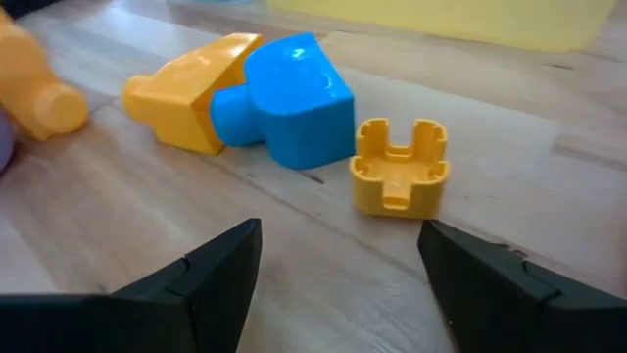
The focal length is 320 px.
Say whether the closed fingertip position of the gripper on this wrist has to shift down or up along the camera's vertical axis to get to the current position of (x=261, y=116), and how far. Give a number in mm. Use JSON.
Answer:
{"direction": "up", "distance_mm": 41}

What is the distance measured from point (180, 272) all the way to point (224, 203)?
57 mm

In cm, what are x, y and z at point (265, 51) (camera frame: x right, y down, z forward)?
(-2.1, -5.5, 13.9)

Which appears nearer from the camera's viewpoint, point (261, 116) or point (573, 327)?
point (573, 327)

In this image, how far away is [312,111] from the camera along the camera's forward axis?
110 mm

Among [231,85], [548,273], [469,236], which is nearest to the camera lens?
[548,273]

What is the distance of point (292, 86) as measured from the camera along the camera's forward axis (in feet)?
0.388

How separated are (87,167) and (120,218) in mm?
44

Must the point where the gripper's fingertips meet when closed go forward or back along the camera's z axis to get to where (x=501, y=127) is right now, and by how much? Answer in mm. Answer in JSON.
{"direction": "forward", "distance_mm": 21}

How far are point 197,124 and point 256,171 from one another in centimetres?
3.1

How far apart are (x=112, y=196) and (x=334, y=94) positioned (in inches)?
4.03

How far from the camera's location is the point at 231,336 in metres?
0.079

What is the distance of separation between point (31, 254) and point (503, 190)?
0.176 meters

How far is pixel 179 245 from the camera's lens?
4.45 inches

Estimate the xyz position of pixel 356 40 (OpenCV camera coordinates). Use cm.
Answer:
(2.6, -8.3, 19.2)

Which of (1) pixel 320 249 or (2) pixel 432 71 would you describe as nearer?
(1) pixel 320 249

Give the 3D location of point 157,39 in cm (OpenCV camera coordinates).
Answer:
(-11.4, -10.2, 23.2)

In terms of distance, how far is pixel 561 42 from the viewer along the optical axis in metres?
0.162

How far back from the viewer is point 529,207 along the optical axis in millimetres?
106

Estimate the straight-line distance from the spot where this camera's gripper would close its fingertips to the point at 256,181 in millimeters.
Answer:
42

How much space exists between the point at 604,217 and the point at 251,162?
0.125m

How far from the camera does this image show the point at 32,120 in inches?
6.47

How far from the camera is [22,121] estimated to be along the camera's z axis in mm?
165

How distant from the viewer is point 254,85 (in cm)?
12.2

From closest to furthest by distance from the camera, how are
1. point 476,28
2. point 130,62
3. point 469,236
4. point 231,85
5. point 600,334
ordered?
point 600,334, point 469,236, point 231,85, point 476,28, point 130,62

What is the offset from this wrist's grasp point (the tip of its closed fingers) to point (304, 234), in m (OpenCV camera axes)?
(-0.014, 0.001, 0.000)

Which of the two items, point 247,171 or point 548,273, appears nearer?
point 548,273
